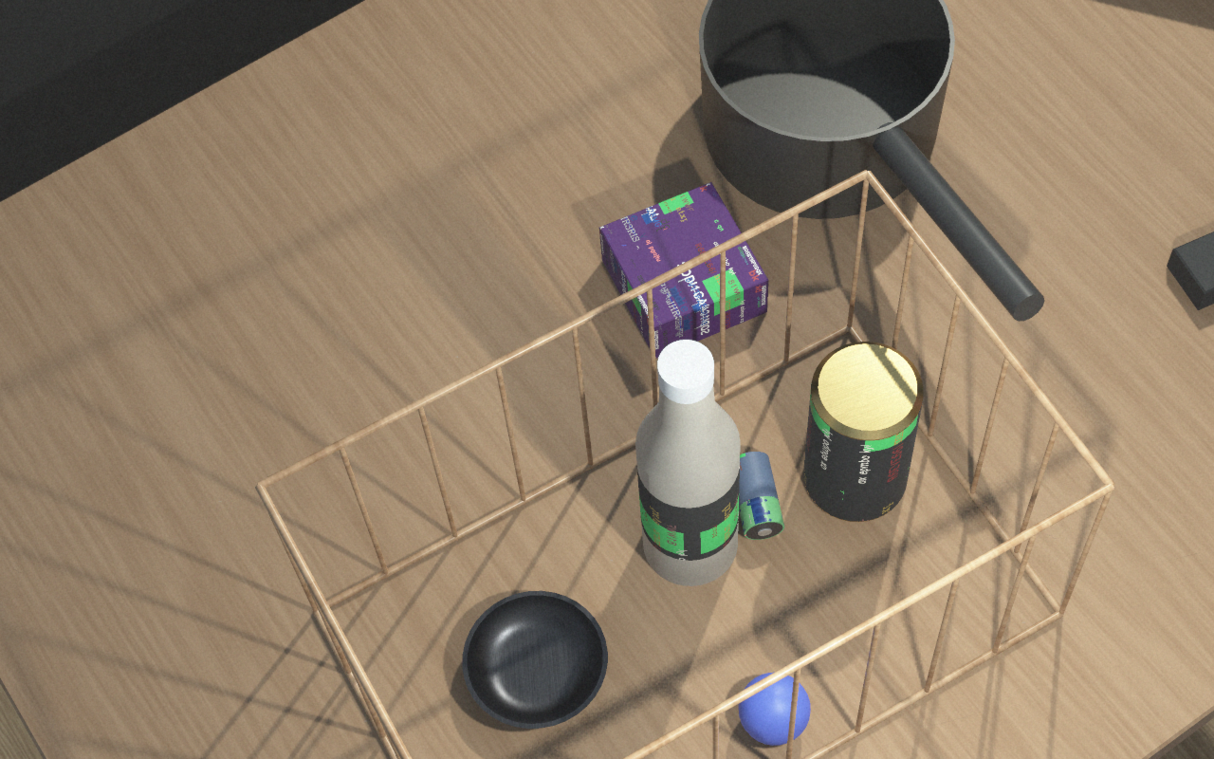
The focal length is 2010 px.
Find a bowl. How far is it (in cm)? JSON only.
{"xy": [535, 659], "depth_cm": 123.4}
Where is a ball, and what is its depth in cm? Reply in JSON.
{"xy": [774, 712], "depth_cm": 117.3}
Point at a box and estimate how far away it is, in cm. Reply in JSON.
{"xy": [672, 244], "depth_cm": 132.9}
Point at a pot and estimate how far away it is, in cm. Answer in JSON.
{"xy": [836, 95], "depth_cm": 142.9}
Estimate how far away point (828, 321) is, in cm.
134.5
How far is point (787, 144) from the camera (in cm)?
131.2
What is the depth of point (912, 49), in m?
1.422
